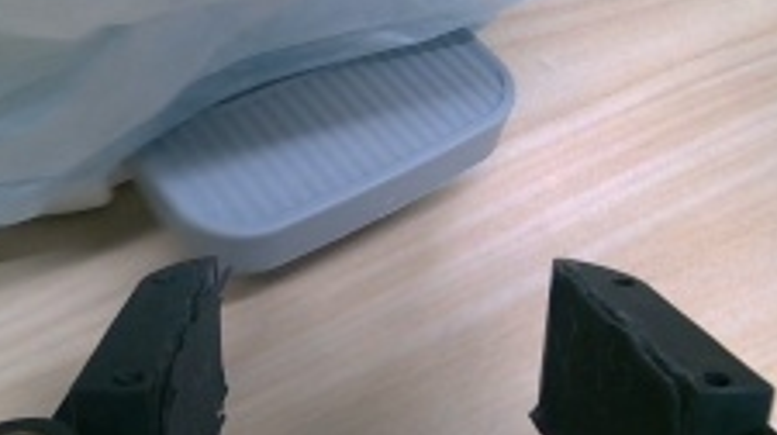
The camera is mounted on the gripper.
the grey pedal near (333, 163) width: 28 mm
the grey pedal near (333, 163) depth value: 123 mm
